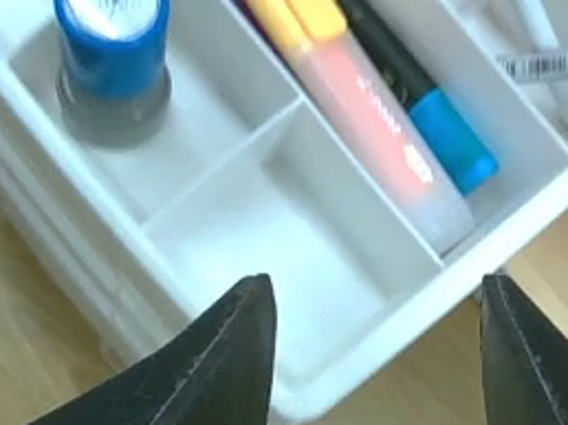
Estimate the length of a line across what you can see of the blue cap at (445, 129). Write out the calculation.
Physical span ≈ 3.3 cm
Endpoints: (423, 99), (484, 183)
Span in pixels = √((484 - 423)² + (183 - 99)²) = 104 px
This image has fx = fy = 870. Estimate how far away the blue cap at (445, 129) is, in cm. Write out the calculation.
Depth = focal length · physical span / span in pixels = 870 · 3.3 / 104 = 27.6 cm
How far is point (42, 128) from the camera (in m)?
0.24
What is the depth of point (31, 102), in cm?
24.0
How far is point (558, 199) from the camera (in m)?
0.24
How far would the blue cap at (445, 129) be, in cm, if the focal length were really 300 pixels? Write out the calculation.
Depth = focal length · physical span / span in pixels = 300 · 3.3 / 104 = 9.5 cm
